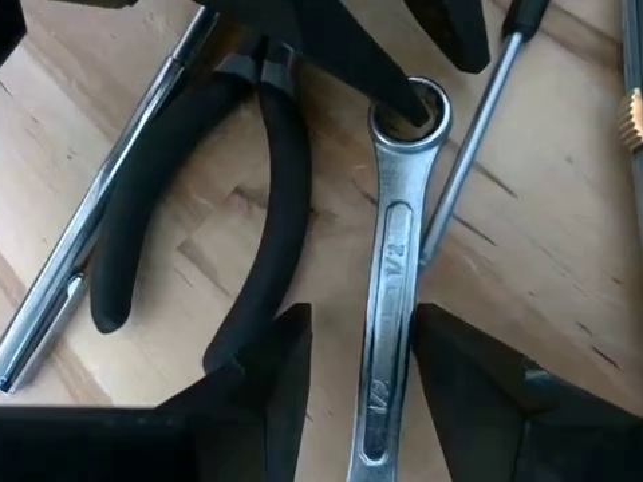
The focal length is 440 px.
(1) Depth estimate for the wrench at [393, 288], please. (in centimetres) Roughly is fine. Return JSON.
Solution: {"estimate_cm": 10}
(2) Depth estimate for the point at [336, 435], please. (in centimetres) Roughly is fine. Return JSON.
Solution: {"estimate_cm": 10}
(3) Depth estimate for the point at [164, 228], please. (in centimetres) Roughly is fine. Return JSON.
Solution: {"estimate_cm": 11}
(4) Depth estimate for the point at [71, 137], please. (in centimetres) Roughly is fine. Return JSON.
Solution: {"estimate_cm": 12}
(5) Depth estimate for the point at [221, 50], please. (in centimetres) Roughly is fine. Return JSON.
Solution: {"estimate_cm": 12}
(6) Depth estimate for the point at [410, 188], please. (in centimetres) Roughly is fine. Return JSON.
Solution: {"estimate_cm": 10}
